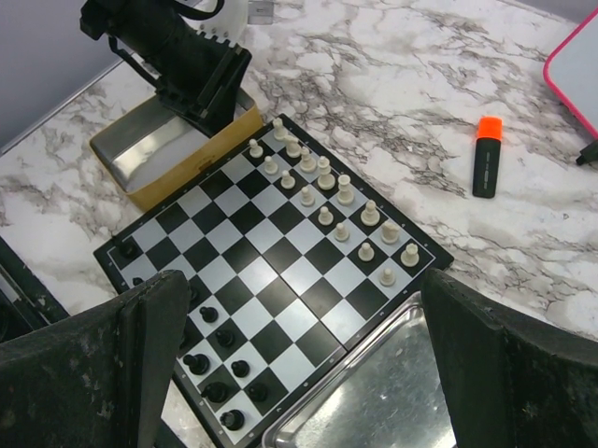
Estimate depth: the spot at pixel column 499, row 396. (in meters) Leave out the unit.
0.084
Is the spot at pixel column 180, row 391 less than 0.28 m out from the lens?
No.
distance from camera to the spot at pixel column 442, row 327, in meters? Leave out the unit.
0.122
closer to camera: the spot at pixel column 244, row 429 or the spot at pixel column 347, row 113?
spot at pixel column 244, row 429
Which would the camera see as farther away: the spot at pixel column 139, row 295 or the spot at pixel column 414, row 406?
spot at pixel column 414, row 406
